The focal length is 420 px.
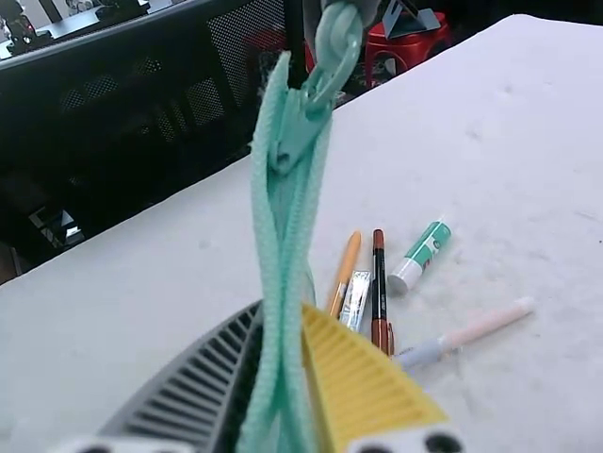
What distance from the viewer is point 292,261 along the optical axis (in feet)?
0.404

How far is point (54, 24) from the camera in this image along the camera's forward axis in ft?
4.240

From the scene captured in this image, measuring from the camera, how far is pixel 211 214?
485mm

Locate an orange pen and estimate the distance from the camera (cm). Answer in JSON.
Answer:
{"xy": [346, 269], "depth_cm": 36.4}

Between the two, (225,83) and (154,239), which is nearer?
(154,239)

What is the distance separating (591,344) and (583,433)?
0.060 meters

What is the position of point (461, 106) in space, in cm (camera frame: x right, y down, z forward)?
(19.5, -14.8, 52.3)

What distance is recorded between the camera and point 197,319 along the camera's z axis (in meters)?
0.373

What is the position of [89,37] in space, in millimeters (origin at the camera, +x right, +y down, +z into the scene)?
(-230, -205, 462)

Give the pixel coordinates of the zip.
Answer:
(278, 245)

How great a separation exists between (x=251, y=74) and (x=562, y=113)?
43.0cm

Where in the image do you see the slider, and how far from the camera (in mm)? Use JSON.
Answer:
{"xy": [294, 142], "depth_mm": 132}

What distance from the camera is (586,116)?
44.6 cm

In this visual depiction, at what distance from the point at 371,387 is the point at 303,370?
2.0cm

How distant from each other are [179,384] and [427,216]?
1.102 feet

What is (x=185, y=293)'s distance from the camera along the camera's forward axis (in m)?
0.400

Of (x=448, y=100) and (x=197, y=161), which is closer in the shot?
(x=448, y=100)

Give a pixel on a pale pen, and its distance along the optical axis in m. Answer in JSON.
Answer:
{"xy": [476, 329], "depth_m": 0.298}

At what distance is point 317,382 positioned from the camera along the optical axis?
0.328 feet

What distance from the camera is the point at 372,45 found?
1.732 metres

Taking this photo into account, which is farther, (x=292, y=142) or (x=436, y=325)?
(x=436, y=325)

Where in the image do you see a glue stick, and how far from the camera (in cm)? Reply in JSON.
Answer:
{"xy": [421, 254], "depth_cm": 34.2}

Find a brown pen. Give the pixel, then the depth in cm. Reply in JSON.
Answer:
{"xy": [378, 282], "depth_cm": 34.2}
